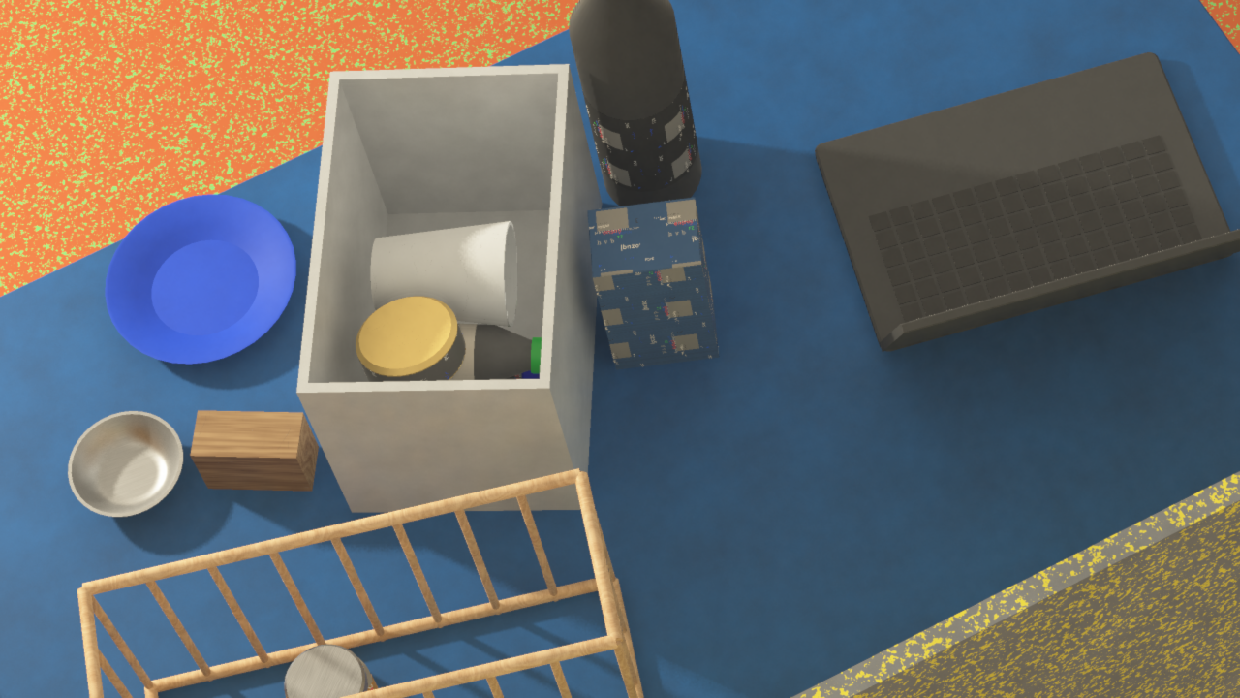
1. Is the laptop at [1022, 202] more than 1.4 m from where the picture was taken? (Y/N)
Y
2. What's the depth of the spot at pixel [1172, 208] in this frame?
around 2.55 m
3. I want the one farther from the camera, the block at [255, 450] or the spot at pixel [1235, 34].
the spot at pixel [1235, 34]
